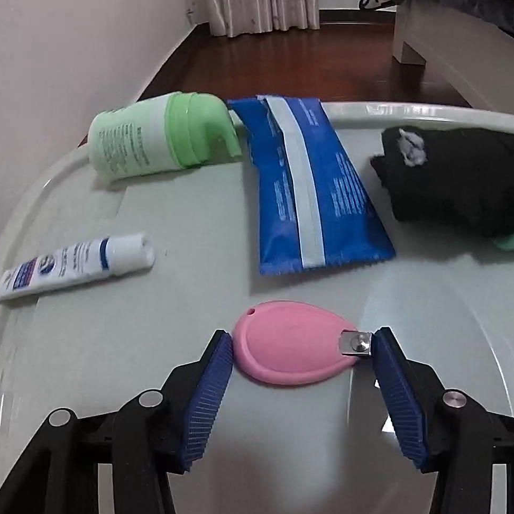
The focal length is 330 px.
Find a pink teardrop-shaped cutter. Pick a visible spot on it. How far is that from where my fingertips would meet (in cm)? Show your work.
Where the fingertips would meet: pixel (304, 343), depth ≈ 13.1 cm
Pink teardrop-shaped cutter: pixel (290, 352), depth ≈ 11.5 cm
Forward = object depth − fingertip depth = 11.5 − 13.1 = -1.6 cm
Right of the fingertips ≈ -0.5 cm
Down from the fingertips ≈ 0.0 cm
Distance = √(forward² + right² + down²) = √((-1.6)² + (-0.5)² + 0.0²) = 1.7 cm
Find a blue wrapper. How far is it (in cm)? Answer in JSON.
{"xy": [312, 184], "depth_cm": 13.8}
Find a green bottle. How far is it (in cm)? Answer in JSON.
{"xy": [153, 137], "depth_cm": 15.6}
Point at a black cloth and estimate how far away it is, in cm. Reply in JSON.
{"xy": [476, 179], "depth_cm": 12.0}
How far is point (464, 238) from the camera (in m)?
0.150
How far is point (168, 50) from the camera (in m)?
1.089
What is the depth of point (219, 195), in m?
0.170
